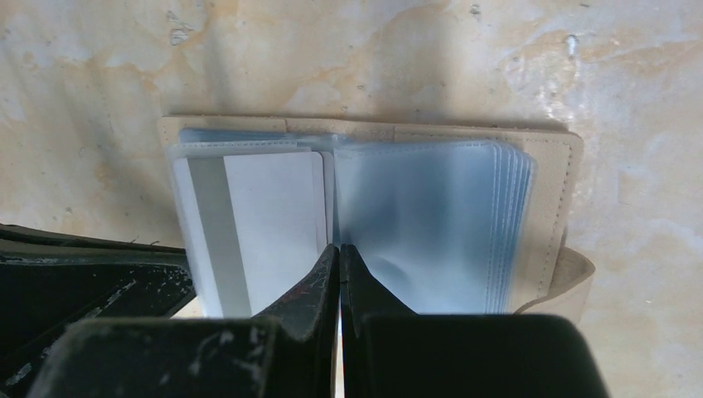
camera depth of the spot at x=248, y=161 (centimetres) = 15
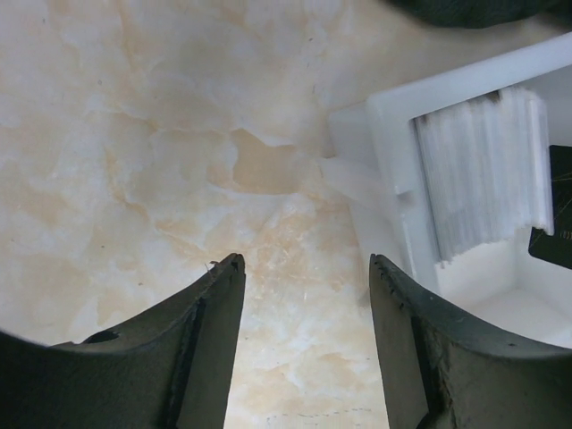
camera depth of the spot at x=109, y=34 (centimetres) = 16
